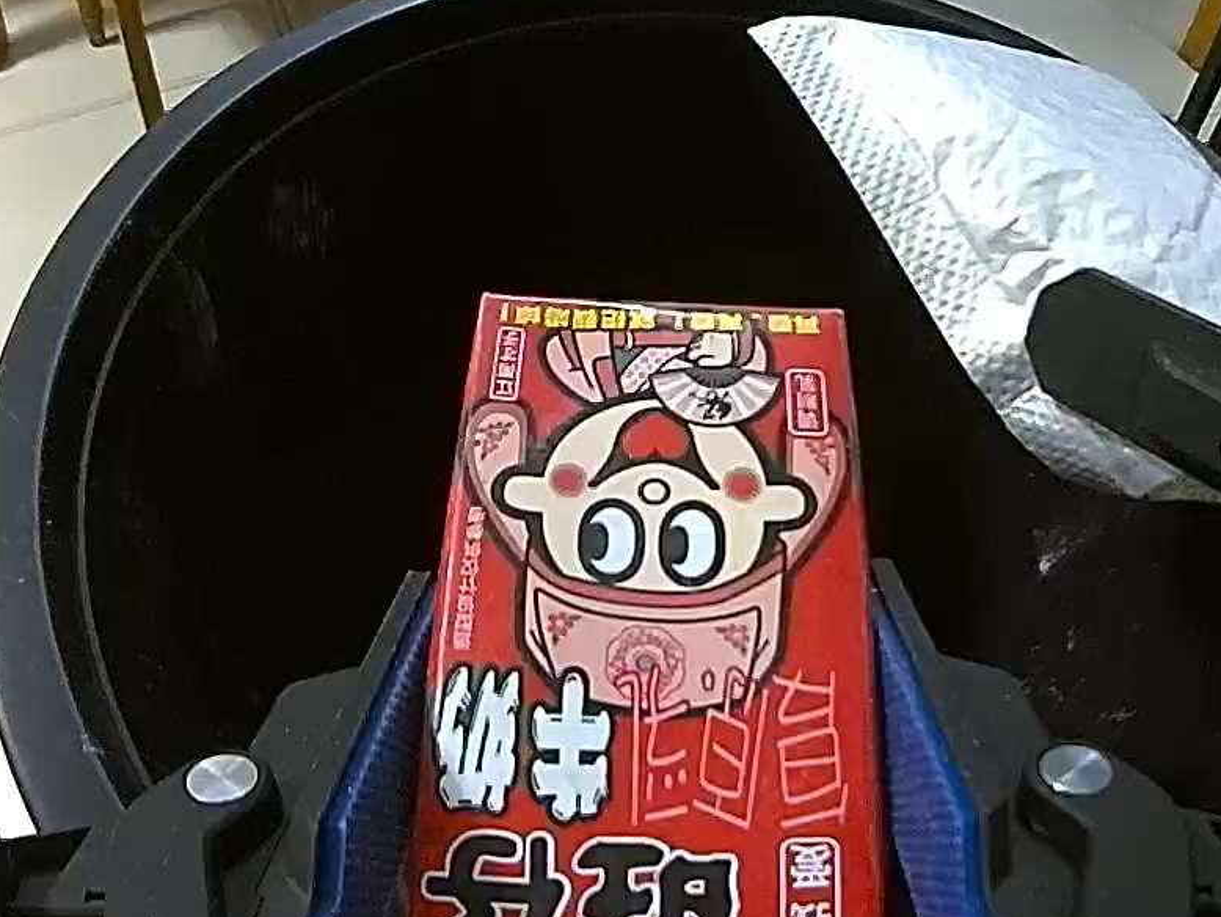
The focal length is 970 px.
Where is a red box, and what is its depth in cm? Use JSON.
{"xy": [650, 746], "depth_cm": 9.5}
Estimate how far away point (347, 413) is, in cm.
23.8
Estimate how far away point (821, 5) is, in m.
0.242
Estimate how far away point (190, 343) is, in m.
0.175
